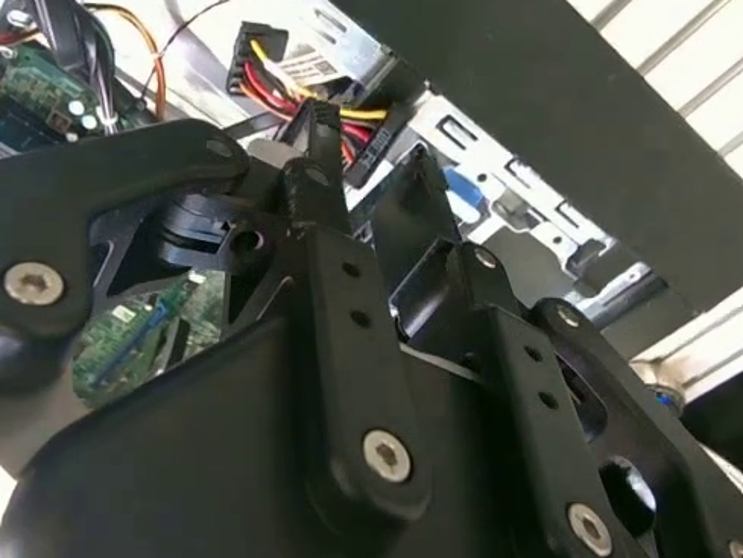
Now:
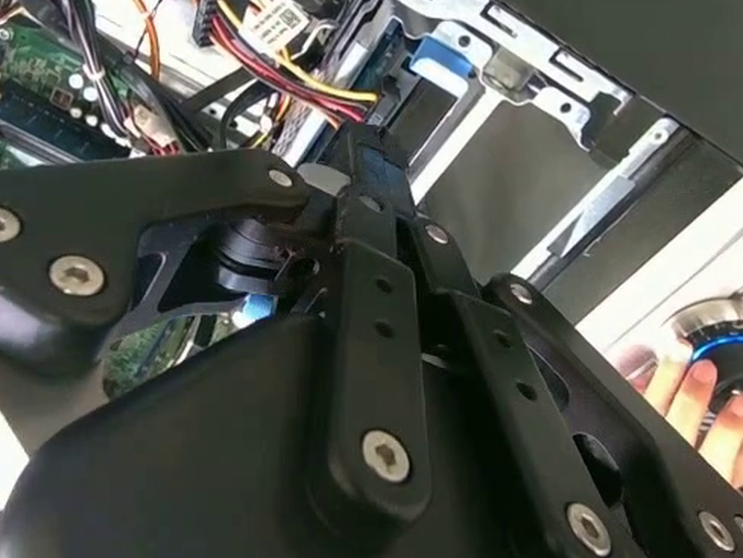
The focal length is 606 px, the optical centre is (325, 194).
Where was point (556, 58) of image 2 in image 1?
[560, 208]
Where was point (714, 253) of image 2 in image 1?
hidden
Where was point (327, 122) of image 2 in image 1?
hidden
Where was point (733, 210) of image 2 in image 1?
hidden
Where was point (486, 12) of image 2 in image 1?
[509, 166]
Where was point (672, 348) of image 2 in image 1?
hidden
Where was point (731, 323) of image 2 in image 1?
[650, 385]
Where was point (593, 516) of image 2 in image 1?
on the gripper
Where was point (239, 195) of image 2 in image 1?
on the gripper
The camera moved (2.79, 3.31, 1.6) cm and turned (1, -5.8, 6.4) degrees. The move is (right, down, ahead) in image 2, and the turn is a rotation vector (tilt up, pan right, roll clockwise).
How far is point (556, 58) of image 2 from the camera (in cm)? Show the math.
Match in image 1: (560, 208)
Lens distortion: small
Corrected for the turn = (560, 208) rotated by (-1, 5.8, -6.4) degrees = (634, 188)
Disparity in y = 188 - 58 = 130 px
Pixels from centre = 188 - 194 = -6 px
Depth = (focal length * move down - pixels from centre * move ahead) / disparity = (606 * 3.31 - (-6) * 1.6) / 130 = (2005.86 - (-9.6)) / 130 = 2015.46 / 130 = 15.5 cm
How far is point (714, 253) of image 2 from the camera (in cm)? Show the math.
Match in image 1: hidden, so can't triangulate
Estimated depth: about 38.5 cm
